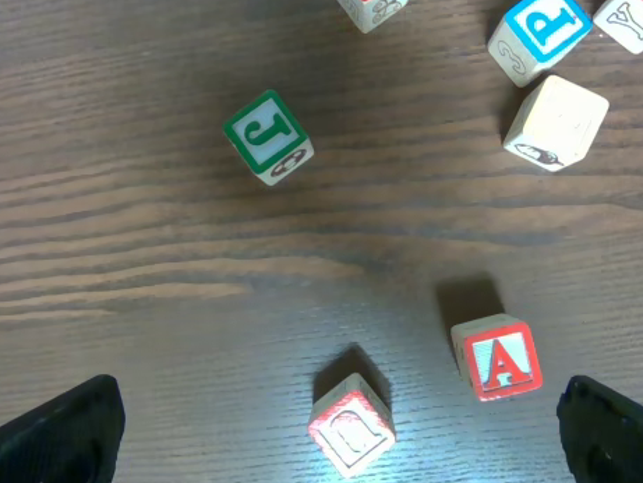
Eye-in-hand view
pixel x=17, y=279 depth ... 25 cm
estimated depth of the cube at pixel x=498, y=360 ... 20 cm
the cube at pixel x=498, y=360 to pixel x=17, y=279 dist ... 25 cm
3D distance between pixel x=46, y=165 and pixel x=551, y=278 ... 27 cm
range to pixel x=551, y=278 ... 22 cm
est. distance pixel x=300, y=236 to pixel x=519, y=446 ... 15 cm
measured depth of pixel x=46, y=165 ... 25 cm
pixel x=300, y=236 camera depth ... 24 cm
